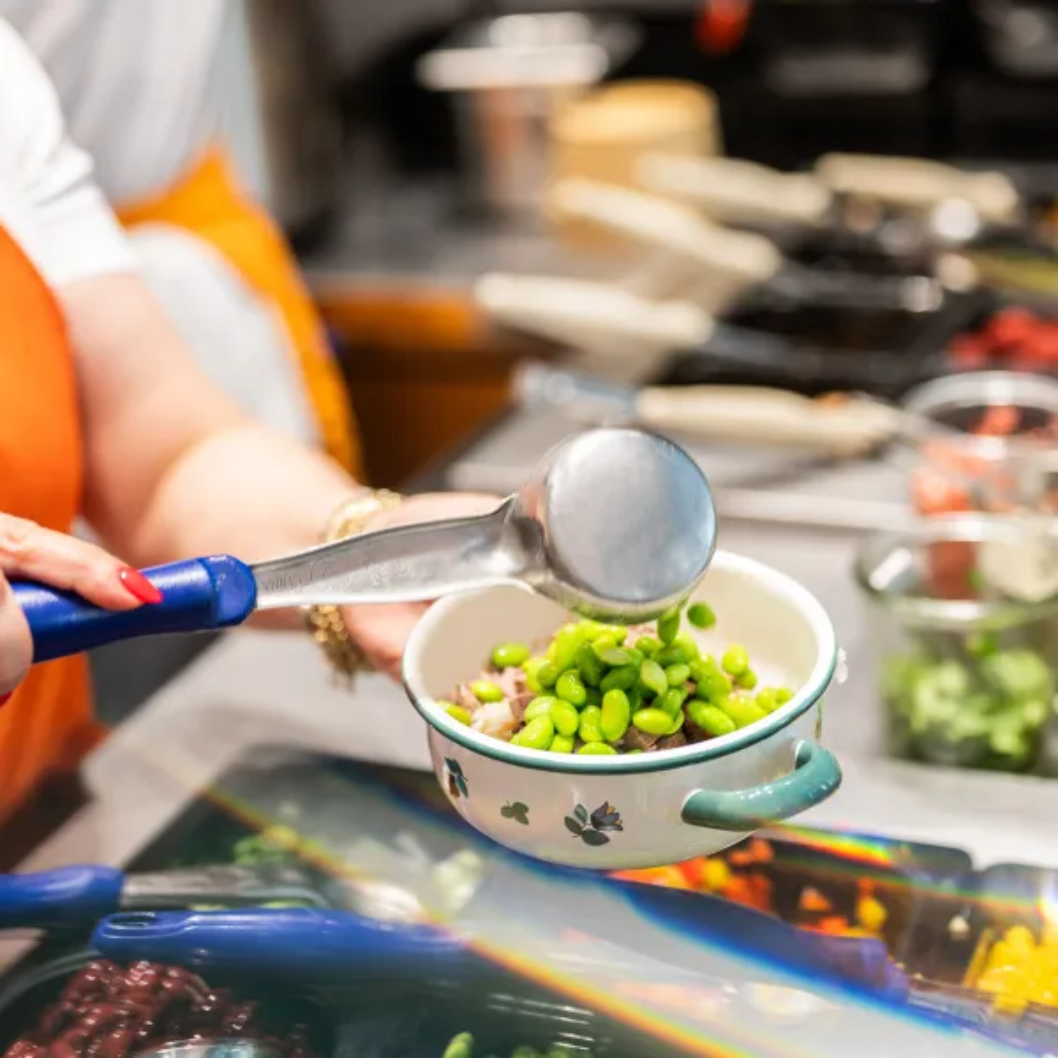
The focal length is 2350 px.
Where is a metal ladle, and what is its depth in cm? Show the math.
Location: (533, 540)
Edges: (30, 625), (713, 508)
Apparent span = √((713 - 30)² + (625 - 508)²) = 693 px
Real span ≈ 22.5 cm
Distance from the camera = focal length × real span / apparent span = 2350 × 22.5 / 693 = 76.3 cm
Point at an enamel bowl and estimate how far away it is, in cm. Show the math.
Location: (640, 782)
Edges: (432, 746), (820, 722)
Apparent span = √((820 - 432)² + (746 - 722)²) = 389 px
Real span ≈ 12.8 cm
Distance from the camera = focal length × real span / apparent span = 2350 × 12.8 / 389 = 77.3 cm
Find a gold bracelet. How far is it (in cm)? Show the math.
Location: (332, 616)
Edges: (335, 674), (364, 492)
Apparent span = √((364 - 335)² + (674 - 492)²) = 184 px
Real span ≈ 7.3 cm
Distance from the camera = focal length × real span / apparent span = 2350 × 7.3 / 184 = 93.2 cm
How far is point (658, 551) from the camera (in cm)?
76.0
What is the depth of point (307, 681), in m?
1.063
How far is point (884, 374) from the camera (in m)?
1.370
